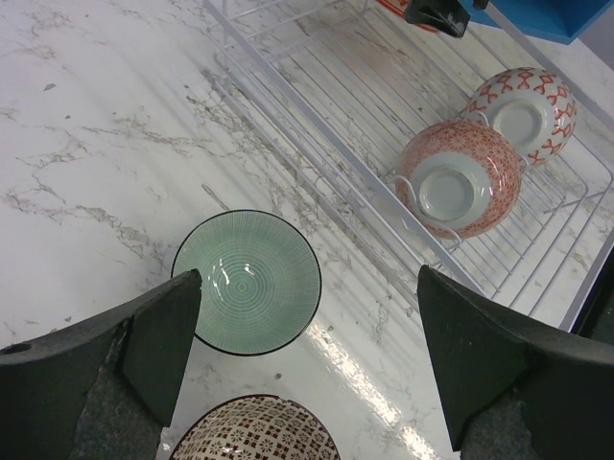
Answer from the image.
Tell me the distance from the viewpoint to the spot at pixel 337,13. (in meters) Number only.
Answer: 0.522
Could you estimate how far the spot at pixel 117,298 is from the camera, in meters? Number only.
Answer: 0.302
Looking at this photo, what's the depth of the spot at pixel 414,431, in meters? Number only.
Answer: 0.331
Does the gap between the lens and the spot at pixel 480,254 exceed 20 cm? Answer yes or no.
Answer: Yes
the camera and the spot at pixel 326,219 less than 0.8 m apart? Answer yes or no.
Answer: Yes
